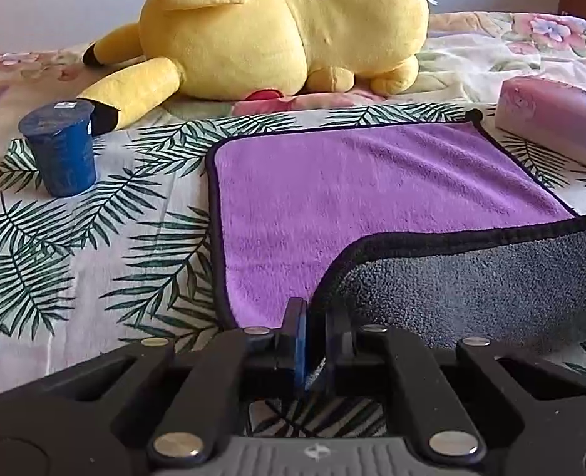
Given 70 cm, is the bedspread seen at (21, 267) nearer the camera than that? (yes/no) yes
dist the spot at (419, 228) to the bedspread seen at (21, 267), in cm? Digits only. 27.9
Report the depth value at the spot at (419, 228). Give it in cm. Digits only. 31.4
